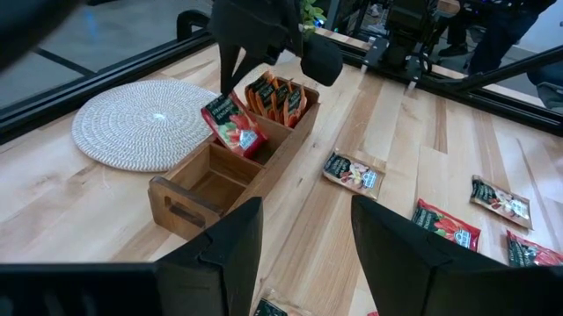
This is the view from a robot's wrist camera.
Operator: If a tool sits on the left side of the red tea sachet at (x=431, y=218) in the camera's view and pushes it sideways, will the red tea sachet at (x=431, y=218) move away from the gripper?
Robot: Yes.
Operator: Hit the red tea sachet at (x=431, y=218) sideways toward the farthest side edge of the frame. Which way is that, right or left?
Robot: Left.
